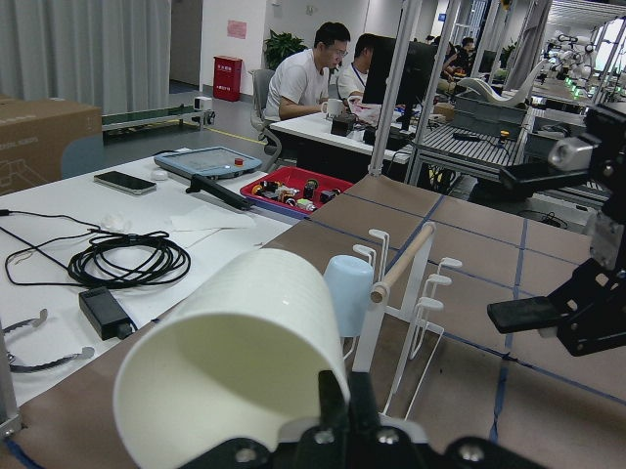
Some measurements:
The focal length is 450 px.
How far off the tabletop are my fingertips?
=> The drop is 31 cm.
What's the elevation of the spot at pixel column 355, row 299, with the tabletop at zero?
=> Its height is 13 cm.
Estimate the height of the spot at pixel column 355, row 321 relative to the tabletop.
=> Its height is 10 cm.
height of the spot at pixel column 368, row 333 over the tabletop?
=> Its height is 12 cm.
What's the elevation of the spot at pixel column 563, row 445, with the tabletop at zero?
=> It's 0 cm up.
